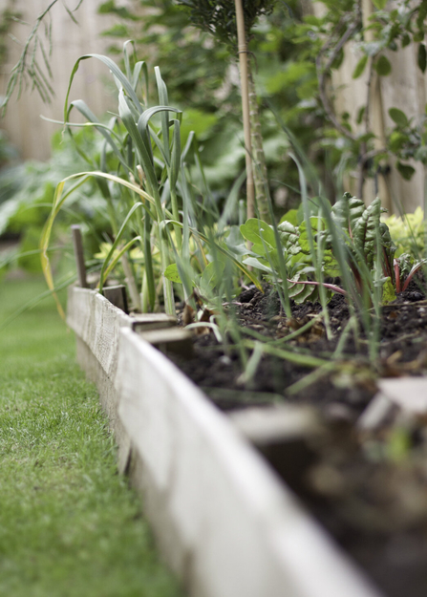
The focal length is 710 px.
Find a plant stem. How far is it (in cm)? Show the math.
Pixel: (258, 152)
Edge pixels: (250, 66), (264, 221)
Size in the image = sqrt((264 - 250)^2 + (221 - 66)^2) = 156 px
Actual size ≈ 34.3 cm
Distance = focal length * actual size / size in the image = 710 * 34.3 / 156 = 156.1 cm
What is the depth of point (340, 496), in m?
0.836
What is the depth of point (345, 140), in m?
2.106
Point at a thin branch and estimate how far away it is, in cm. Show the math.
Pixel: (326, 71)
Edge pixels: (333, 125), (357, 10)
Size in the image = sqrt((357 - 333)^2 + (125 - 10)^2) = 117 px
Actual size ≈ 34.2 cm
Distance = focal length * actual size / size in the image = 710 * 34.2 / 117 = 207.5 cm
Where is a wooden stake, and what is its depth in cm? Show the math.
Pixel: (79, 255)
Edge pixels: (74, 223), (83, 287)
Size in the image = sqrt((83 - 74)^2 + (287 - 223)^2) = 65 px
Actual size ≈ 16.0 cm
Distance = focal length * actual size / size in the image = 710 * 16.0 / 65 = 174.8 cm
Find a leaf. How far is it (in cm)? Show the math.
Pixel: (259, 233)
Edge pixels: (243, 223), (275, 245)
Size in the image = sqrt((275 - 243)^2 + (245 - 223)^2) = 39 px
Actual size ≈ 7.5 cm
Distance = focal length * actual size / size in the image = 710 * 7.5 / 39 = 136.5 cm
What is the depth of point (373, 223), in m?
1.307
